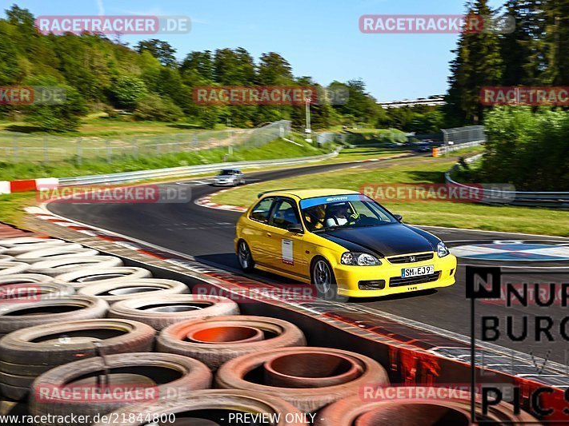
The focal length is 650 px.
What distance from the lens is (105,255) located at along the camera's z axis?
9.58 meters

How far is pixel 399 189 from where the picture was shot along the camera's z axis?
35472 millimetres

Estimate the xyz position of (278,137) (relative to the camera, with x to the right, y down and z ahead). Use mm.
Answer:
(-725, -8470, 72624)

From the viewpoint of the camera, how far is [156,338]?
5239 mm

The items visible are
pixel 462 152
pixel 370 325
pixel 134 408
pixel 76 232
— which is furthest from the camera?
pixel 462 152

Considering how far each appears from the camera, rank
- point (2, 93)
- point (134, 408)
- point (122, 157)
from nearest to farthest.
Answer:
point (134, 408) → point (122, 157) → point (2, 93)

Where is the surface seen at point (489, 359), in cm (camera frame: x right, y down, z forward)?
(133, 95, 422)

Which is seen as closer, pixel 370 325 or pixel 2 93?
pixel 370 325

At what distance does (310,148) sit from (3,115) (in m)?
36.3

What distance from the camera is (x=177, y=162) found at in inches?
2037

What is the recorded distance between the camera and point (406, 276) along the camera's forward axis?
27.9 feet

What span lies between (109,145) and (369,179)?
19.1 meters

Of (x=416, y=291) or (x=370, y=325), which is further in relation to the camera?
(x=416, y=291)

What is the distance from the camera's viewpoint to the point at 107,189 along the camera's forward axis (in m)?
37.4

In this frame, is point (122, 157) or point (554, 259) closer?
point (554, 259)

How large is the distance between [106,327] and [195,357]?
1201mm

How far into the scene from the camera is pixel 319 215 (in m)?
9.69

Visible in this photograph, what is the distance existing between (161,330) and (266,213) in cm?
533

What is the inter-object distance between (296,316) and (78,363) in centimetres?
194

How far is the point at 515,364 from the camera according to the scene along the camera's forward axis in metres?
4.06

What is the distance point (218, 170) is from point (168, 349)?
46606 mm

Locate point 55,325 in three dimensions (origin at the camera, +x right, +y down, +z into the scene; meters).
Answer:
(-1.95, 0.96, 5.45)

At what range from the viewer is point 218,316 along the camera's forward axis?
19.1ft
